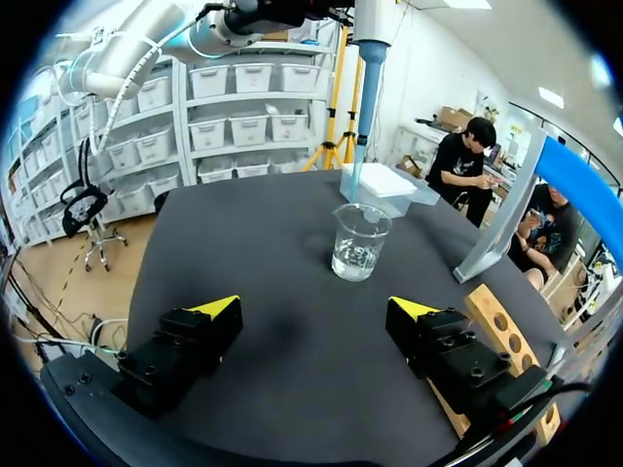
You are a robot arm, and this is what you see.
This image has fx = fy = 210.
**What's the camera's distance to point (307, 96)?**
Roughly 1369 mm from the viewpoint.

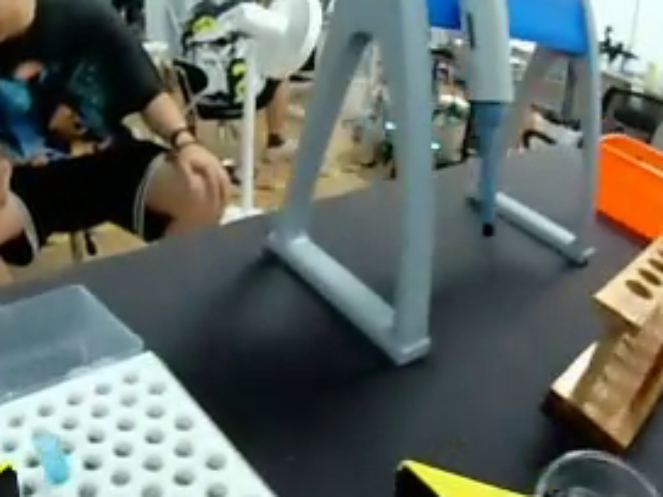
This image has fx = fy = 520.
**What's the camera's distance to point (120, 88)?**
Roughly 1152 mm from the viewpoint.

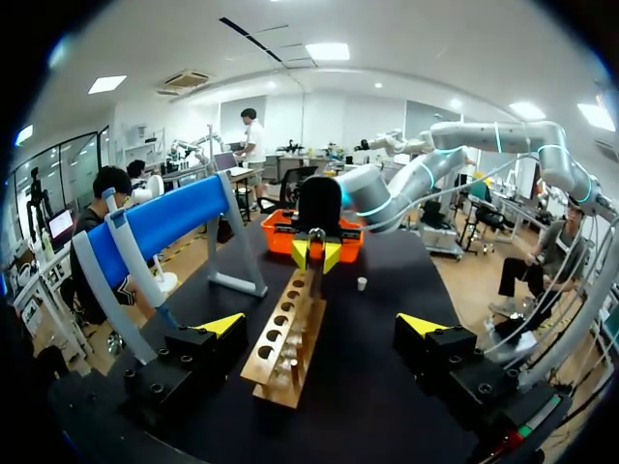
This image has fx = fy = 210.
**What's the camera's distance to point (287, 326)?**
Roughly 277 mm from the viewpoint.

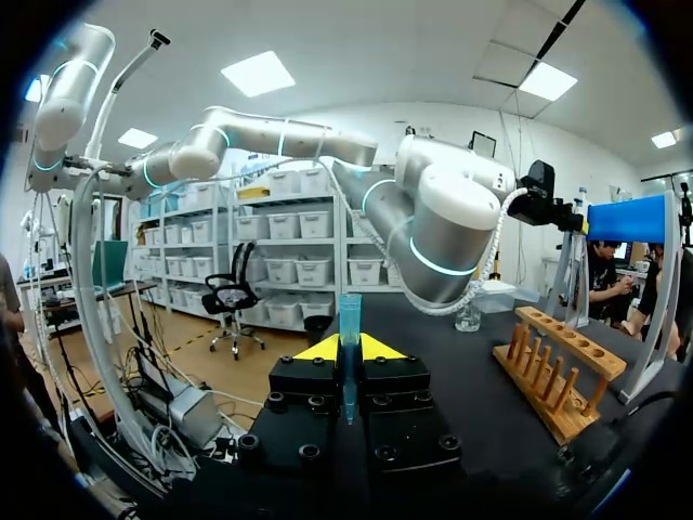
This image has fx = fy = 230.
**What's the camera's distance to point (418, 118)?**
Roughly 2275 mm from the viewpoint.

